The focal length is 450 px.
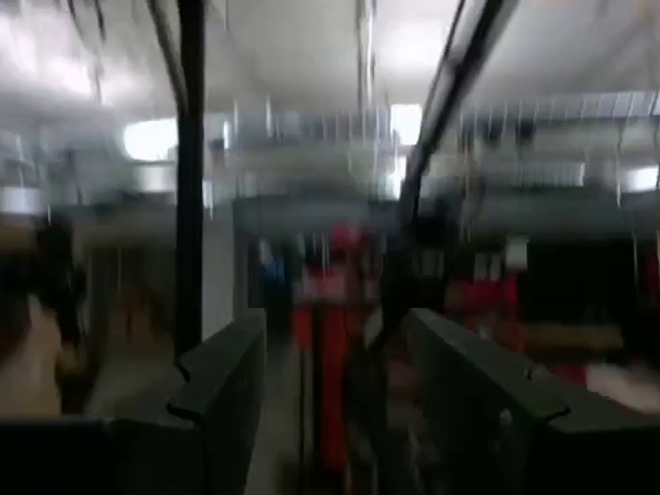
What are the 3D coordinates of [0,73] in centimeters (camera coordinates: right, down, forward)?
(-257.1, -135.9, 324.8)

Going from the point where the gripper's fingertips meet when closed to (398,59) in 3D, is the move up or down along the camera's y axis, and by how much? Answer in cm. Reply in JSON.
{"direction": "up", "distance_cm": 143.3}

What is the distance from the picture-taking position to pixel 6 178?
13.978 feet

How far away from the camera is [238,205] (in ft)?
16.902

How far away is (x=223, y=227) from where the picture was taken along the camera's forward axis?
5.130m

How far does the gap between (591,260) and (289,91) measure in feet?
11.205

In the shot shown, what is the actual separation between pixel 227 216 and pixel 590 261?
12.694 ft

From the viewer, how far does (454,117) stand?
2710mm

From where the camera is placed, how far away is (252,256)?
16.553ft

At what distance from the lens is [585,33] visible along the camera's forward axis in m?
3.168

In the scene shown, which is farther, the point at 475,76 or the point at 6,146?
the point at 6,146

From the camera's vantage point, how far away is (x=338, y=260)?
4.697 meters

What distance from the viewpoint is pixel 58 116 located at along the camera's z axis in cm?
383.9

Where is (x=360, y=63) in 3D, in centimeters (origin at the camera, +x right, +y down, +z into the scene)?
(22.9, -140.8, 345.3)

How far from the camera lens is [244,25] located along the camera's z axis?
315.7cm

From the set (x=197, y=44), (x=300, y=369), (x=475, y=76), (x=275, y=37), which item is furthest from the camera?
(x=275, y=37)

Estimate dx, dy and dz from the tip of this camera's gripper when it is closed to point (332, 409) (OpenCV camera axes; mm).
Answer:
(5, 955, 2572)

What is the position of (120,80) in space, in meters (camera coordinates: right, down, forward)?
(-1.734, -1.379, 3.534)

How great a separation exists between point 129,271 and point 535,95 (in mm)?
4417

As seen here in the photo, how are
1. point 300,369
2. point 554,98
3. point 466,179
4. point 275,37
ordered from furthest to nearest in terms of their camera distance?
1. point 466,179
2. point 554,98
3. point 275,37
4. point 300,369

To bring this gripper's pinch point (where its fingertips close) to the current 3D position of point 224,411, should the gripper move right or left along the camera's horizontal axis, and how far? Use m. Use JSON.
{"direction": "left", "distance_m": 0.017}

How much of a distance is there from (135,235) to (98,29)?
8.053ft

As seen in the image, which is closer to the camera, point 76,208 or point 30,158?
point 30,158

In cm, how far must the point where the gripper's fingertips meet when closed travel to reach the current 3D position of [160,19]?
76.5

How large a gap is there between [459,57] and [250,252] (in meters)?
3.502

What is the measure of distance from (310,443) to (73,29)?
10.588 feet

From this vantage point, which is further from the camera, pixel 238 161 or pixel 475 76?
pixel 238 161
